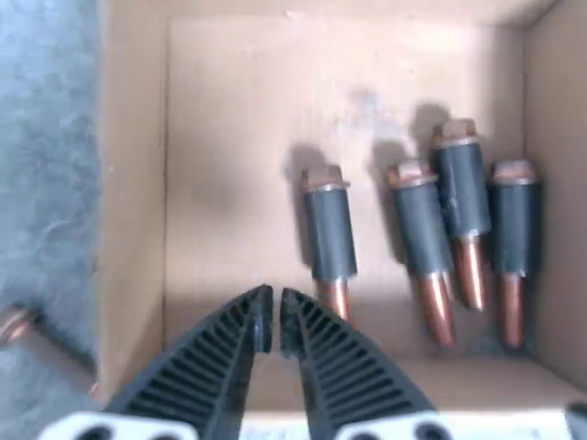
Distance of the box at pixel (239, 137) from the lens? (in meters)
Estimated at 0.172 m.
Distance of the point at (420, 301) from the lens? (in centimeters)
Maybe 17.2 cm.
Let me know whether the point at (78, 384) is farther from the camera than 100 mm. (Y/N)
Y
